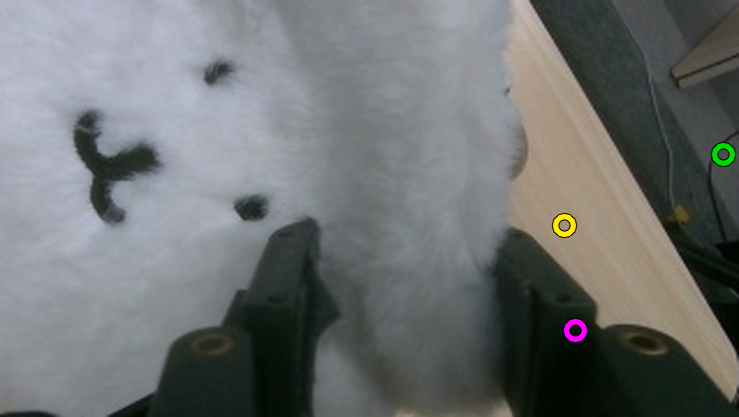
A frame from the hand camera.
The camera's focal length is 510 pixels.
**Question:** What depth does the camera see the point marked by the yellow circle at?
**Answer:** 31 centimeters.

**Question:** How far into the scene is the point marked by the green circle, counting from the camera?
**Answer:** 158 centimeters.

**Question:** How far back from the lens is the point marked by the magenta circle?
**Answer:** 7 centimeters.

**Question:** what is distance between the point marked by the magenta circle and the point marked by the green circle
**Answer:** 184 centimeters.

